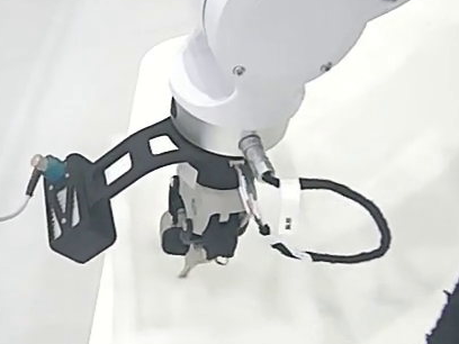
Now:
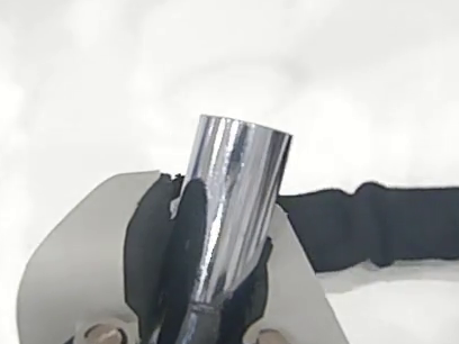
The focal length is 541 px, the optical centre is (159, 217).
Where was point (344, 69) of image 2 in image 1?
out of view
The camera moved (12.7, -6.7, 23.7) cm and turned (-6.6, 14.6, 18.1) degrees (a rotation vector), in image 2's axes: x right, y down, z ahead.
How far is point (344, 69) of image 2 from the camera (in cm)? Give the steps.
In image 1: out of view, so can't triangulate
Depth ≈ 26.9 cm
